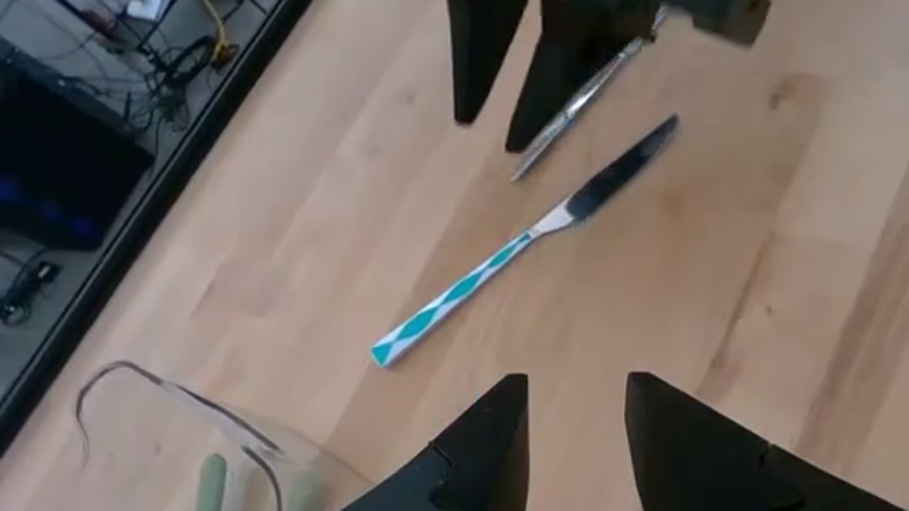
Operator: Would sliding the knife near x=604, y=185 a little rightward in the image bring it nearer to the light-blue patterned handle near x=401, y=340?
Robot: no
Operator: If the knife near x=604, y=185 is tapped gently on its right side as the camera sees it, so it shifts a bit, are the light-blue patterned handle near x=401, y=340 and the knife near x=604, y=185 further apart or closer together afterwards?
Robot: closer together
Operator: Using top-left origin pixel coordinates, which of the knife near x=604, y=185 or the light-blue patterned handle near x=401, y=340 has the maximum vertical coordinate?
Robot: the light-blue patterned handle
